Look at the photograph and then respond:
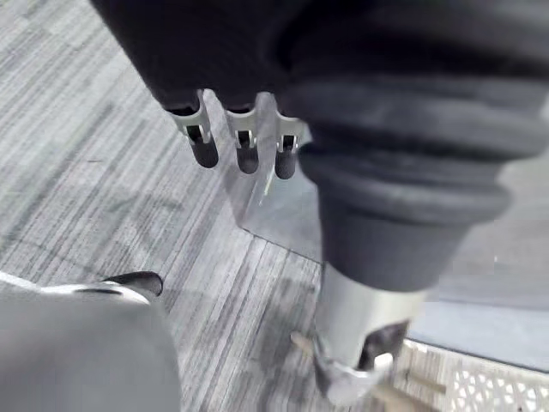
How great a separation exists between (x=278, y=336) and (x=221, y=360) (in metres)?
0.135

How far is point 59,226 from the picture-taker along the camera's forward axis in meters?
0.497

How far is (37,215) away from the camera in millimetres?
486

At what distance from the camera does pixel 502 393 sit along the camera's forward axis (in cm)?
23.1

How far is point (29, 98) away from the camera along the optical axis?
0.513 m

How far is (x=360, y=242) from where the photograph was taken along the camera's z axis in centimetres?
6.2

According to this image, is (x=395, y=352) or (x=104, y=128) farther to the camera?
(x=104, y=128)

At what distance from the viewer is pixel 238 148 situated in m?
0.167

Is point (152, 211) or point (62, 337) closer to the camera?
point (62, 337)

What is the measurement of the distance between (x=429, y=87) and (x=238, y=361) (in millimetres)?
640

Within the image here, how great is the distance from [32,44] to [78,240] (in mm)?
425

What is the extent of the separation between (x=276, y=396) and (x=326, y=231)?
65.5 cm

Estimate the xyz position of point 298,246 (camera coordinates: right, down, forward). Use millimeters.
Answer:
(42, 79, 598)

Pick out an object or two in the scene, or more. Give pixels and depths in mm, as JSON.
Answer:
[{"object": "grey floor", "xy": [103, 197], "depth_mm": 532}]

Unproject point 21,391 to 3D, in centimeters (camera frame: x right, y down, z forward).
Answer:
(-11.1, 7.6, 10.7)

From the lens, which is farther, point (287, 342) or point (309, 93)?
point (287, 342)

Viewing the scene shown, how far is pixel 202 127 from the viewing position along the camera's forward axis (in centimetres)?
13.8

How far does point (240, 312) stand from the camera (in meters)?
0.590
